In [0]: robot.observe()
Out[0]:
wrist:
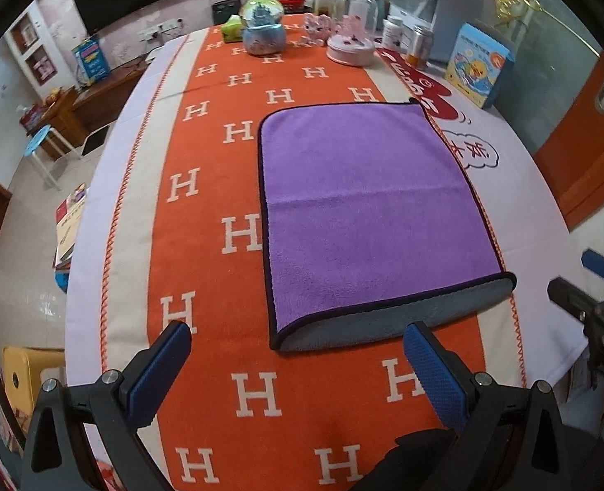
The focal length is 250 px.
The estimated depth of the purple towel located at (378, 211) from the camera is 11.4in.
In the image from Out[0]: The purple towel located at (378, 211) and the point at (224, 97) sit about 13.6in from each other.
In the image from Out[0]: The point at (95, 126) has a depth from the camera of 59.9in.
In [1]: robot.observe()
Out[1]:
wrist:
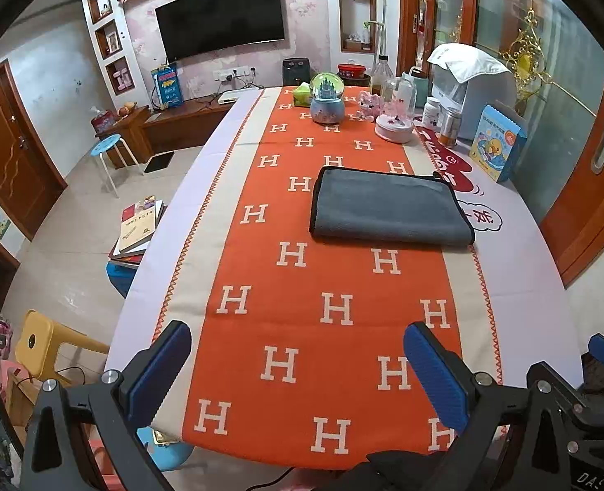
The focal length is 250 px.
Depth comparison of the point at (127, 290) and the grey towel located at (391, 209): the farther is the point at (127, 290).
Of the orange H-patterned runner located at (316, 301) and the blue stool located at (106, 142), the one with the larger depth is the blue stool.
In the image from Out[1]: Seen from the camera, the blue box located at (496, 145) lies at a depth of 18.7in.
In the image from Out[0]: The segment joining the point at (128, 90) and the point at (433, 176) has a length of 85.2in.
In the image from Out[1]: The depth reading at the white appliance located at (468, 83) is 18.9in.
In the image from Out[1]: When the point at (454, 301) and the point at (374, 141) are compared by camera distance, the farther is the point at (374, 141).
